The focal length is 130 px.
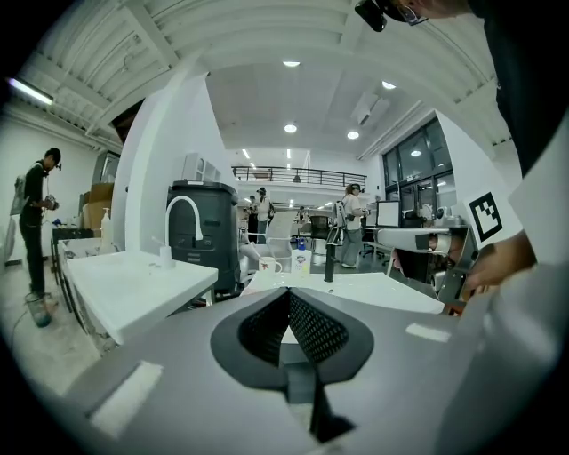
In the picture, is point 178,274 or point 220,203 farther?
point 220,203

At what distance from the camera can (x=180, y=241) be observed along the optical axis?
0.889 meters

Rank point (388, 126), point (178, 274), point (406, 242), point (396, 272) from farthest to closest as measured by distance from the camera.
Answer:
point (388, 126), point (396, 272), point (178, 274), point (406, 242)

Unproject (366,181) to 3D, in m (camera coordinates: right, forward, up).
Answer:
(4.096, 6.060, 2.201)

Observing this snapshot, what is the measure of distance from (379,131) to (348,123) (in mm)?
1384

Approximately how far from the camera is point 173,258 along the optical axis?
2.850 feet

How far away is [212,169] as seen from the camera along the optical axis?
2.456 m

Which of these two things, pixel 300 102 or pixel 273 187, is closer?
pixel 300 102

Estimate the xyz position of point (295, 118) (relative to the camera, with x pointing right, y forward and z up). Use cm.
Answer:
(38.7, 467.9, 439.7)

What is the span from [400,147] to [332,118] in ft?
10.380

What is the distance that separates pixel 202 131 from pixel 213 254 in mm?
2607

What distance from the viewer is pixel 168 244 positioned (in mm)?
501

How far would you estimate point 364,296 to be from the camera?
452 millimetres

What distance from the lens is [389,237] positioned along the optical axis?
0.166 meters

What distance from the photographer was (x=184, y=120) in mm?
1527

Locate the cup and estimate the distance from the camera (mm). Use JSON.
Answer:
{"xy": [269, 265], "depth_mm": 561}

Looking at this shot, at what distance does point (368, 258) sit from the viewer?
296.7 centimetres

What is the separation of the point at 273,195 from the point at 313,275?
5935 mm
